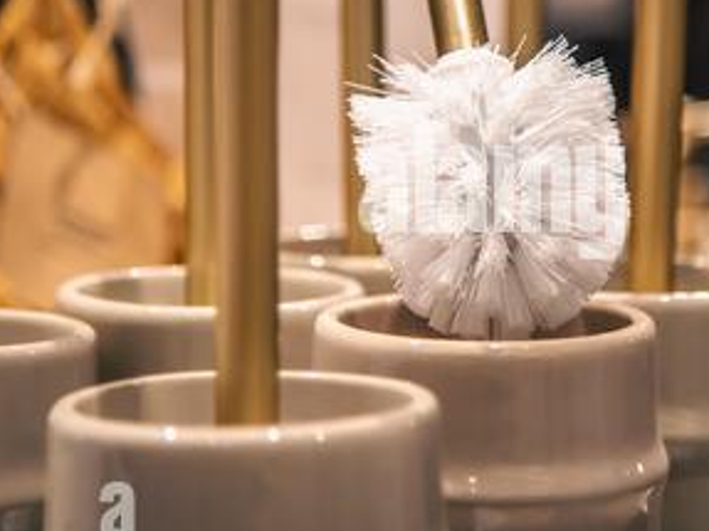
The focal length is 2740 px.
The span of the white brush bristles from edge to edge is 8.0cm.
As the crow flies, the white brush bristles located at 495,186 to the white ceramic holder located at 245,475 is 12.4cm.
